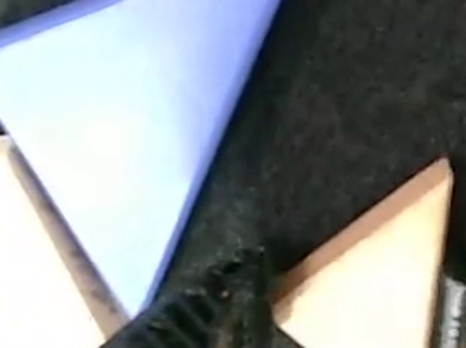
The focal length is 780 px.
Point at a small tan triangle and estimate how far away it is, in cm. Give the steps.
Pixel: (375, 309)
Endpoints: (280, 281), (437, 300)
Size in pixels = √((437 - 280)² + (300 - 281)²) = 158 px
True size ≈ 2.5 cm
Distance from the camera = focal length · true size / size in pixels = 780 · 2.5 / 158 = 12.3 cm
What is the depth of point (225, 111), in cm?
10.4
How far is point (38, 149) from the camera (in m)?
0.107
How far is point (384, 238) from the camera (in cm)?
11.5
